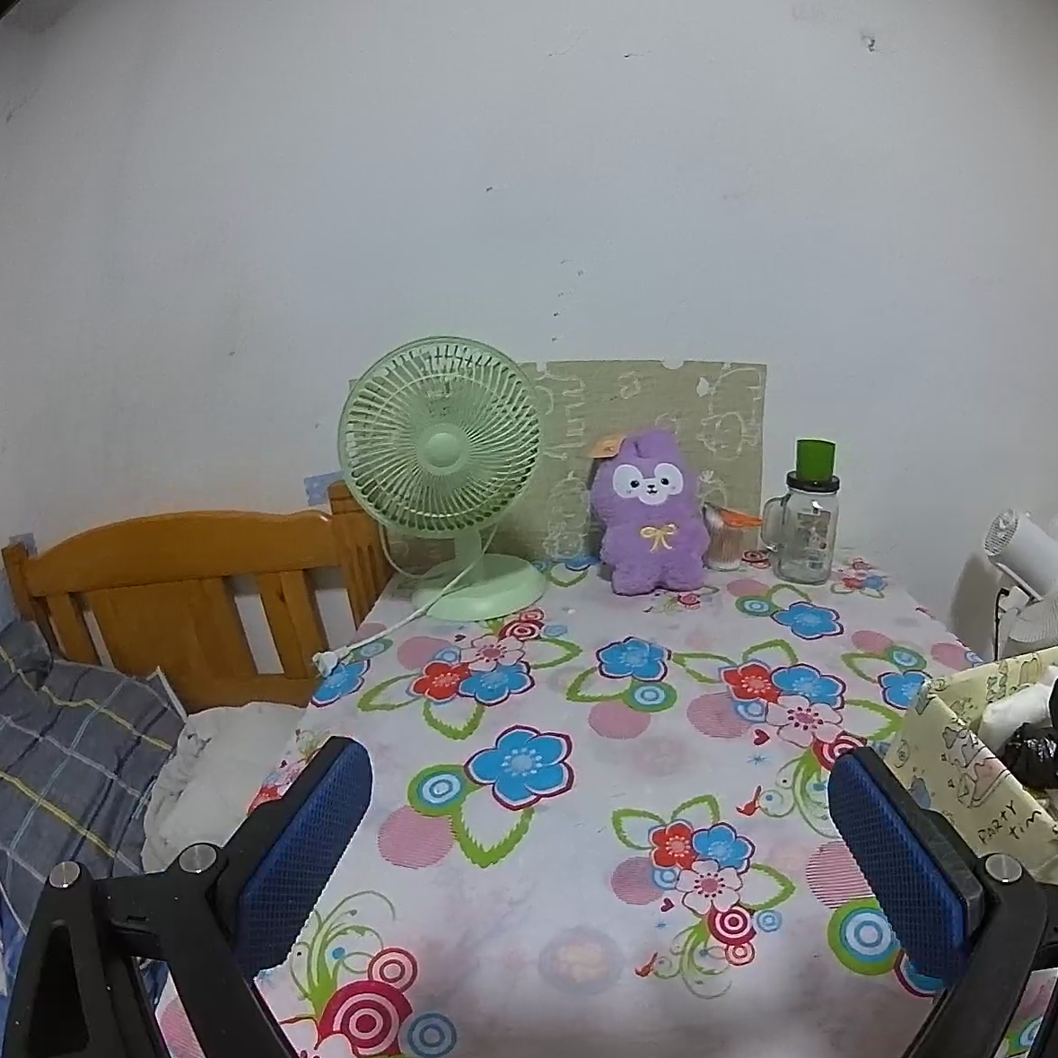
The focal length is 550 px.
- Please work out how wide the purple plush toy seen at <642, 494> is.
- 5.0 inches
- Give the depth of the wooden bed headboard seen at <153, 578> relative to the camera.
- 28.5 inches
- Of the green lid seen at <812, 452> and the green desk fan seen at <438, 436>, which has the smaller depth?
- The green desk fan
